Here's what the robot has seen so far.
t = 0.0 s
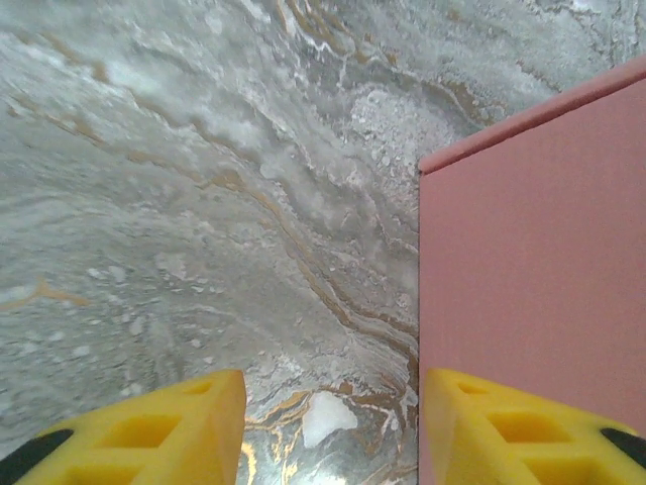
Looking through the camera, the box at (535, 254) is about 11 centimetres away.
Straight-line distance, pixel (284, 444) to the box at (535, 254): 10 centimetres.
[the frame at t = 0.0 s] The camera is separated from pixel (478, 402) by 7 centimetres.
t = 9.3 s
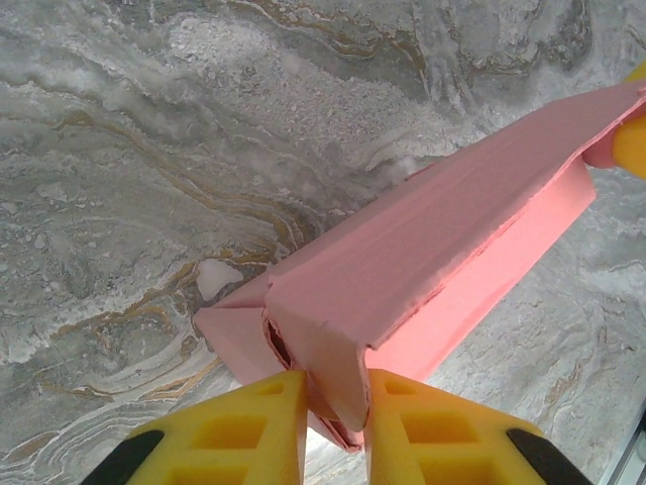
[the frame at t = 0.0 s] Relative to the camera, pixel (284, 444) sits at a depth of 13 centimetres.
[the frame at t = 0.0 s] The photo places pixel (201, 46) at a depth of 14 centimetres.
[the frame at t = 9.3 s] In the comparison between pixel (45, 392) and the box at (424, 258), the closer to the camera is the box at (424, 258).
